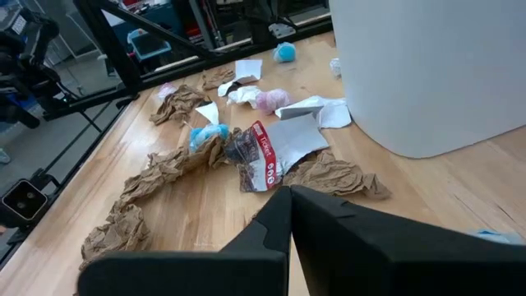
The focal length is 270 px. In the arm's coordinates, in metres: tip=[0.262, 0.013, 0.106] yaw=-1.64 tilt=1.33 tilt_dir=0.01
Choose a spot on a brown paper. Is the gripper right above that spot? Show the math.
Brown paper: pixel (334, 177)
Where the gripper would land: below the image
Gap right in the image ≈ 0.028 m
Gap up in the image ≈ 0.117 m
Image right, in the arm's axes = (cos(yaw), sin(yaw)) = (cos(-1.64), sin(-1.64)) = (-0.069, -0.998)
Image up, in the arm's axes = (-sin(yaw), cos(yaw)) = (0.998, -0.069)
Move = gap right * image right + gap up * image up = 0.028 * (-0.069, -0.998) + 0.117 * (0.998, -0.069) = (0.115, -0.036) m
New position = tip + move = (0.262, 0.013) + (0.115, -0.036) = (0.377, -0.023) m
Length of the move = sqrt(0.115^2 + (-0.036)^2) = 0.121 m
Lined up (within 0.02 m)? 0.121 >= 0.02, so no
